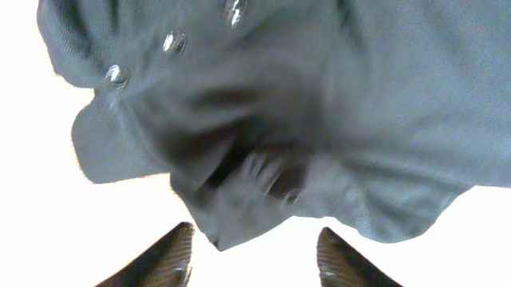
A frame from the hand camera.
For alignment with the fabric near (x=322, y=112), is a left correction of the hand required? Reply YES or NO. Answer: NO
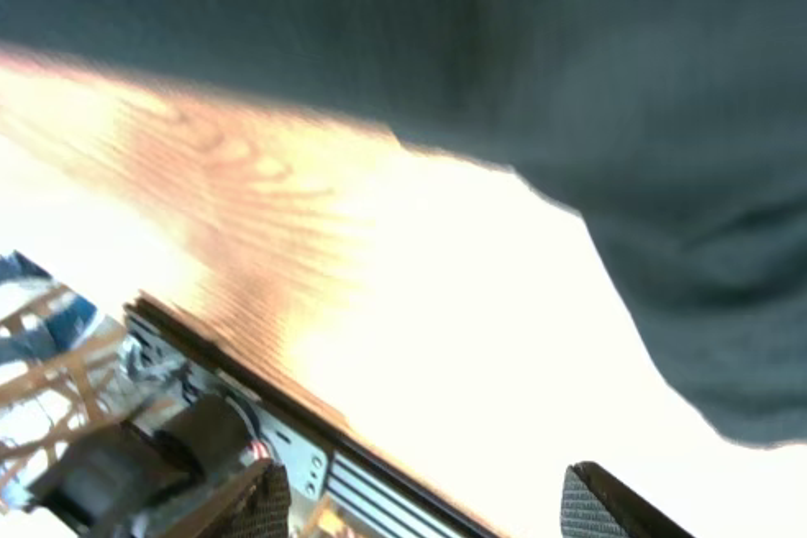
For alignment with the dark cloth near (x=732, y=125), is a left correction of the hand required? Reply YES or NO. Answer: NO
